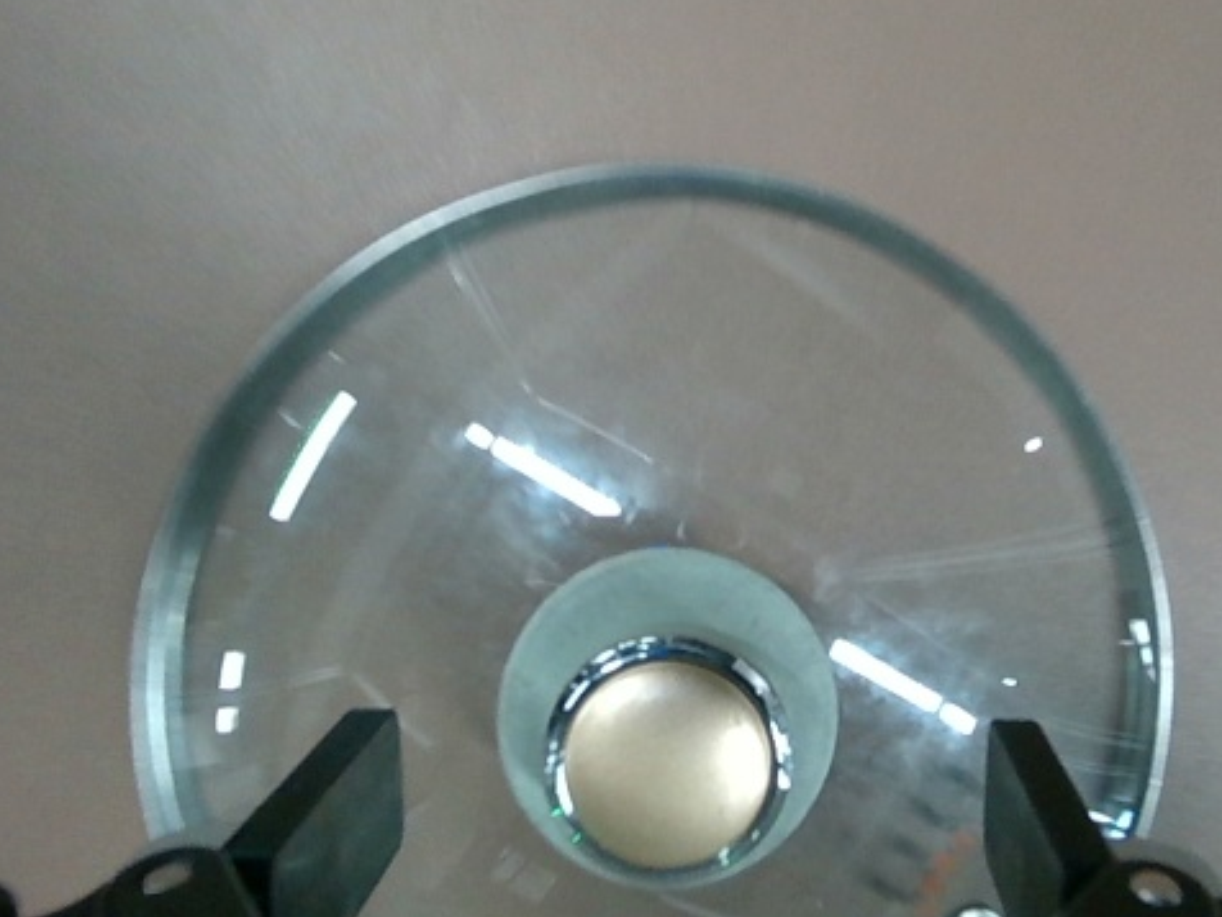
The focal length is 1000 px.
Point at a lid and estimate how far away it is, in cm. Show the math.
Position in the image: (673, 386)
Edges: (145, 584), (1159, 584)
Size in pixels = 1159 - 145 = 1014 px
True size ~ 24.6 cm
Depth = focal length * true size / size in pixels = 1000 * 24.6 / 1014 = 24.3 cm
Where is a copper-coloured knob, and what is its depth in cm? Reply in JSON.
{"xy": [668, 761], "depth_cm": 18.2}
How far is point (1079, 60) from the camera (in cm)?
24.8
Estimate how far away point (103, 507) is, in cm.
23.3
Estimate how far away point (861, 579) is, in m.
0.24
